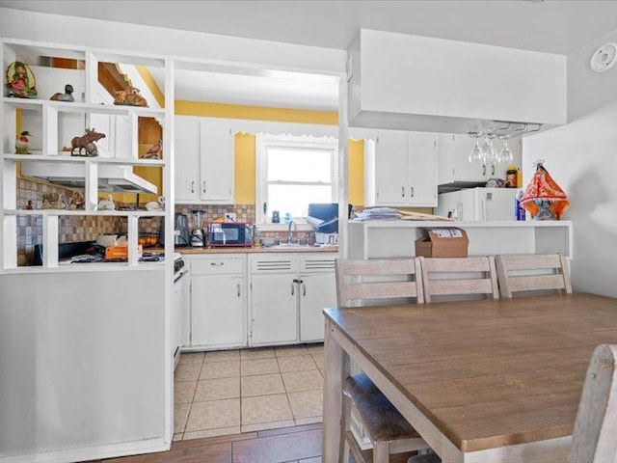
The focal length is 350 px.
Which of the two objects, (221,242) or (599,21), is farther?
(221,242)

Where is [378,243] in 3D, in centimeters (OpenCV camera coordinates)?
(40, 7, 201)

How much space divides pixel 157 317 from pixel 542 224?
2.29 meters

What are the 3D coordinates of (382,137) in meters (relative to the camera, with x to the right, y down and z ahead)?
(0.81, -1.03, 3.86)

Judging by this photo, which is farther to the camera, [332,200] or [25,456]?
[332,200]

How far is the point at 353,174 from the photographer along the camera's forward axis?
4.20 m

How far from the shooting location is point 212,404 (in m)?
2.30

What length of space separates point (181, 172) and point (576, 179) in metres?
3.27

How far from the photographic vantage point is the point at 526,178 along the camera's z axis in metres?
2.48

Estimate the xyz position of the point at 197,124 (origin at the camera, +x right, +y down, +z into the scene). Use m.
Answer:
(-1.14, -1.09, 3.59)

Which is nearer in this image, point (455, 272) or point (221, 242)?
point (455, 272)

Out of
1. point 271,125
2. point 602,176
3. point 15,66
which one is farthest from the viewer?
point 271,125

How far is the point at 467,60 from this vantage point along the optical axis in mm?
2064

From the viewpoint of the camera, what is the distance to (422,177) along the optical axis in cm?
397

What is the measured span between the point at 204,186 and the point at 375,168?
1843mm

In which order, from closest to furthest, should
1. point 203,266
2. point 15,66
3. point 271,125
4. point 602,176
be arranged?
point 15,66 < point 602,176 < point 203,266 < point 271,125

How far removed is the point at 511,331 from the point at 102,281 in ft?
6.10

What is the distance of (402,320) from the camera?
1.38 meters

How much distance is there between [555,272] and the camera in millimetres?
2084

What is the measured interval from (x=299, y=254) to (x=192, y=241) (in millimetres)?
1124

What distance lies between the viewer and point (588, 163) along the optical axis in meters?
2.09

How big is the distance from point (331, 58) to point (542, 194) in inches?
59.7

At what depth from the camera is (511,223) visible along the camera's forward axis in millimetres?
2080
